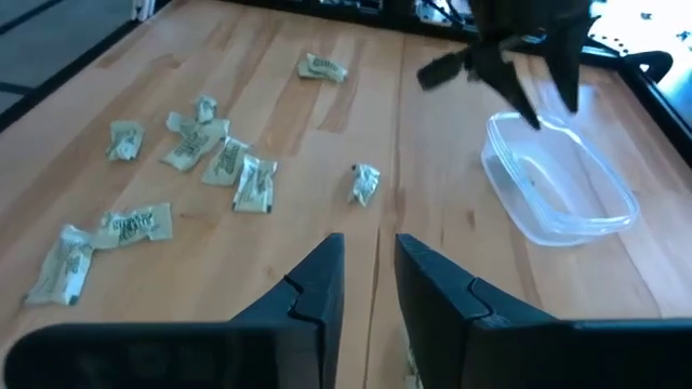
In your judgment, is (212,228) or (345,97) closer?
(212,228)

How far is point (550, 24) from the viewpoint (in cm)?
28.1

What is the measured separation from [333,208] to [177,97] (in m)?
0.226

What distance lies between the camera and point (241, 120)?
37.6 centimetres

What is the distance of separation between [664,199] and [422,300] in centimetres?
42.9

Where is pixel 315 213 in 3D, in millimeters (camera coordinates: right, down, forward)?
(-24, 18, 305)

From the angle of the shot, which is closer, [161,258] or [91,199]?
[161,258]

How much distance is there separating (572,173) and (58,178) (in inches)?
19.56

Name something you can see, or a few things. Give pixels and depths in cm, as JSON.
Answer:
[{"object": "single sachet", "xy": [367, 183], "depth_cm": 32.5}, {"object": "bin", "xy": [557, 184], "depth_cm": 36.4}]

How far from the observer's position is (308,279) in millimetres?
74

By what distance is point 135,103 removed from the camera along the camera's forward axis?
1.231ft

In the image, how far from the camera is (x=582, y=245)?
1.032ft

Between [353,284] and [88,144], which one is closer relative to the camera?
[353,284]

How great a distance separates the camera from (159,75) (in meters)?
0.415

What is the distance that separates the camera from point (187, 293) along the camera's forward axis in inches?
9.69

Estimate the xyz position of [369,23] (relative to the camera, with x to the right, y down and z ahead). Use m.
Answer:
(0.043, -0.275, 0.567)

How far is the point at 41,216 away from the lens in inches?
10.70

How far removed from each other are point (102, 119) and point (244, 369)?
1.328ft
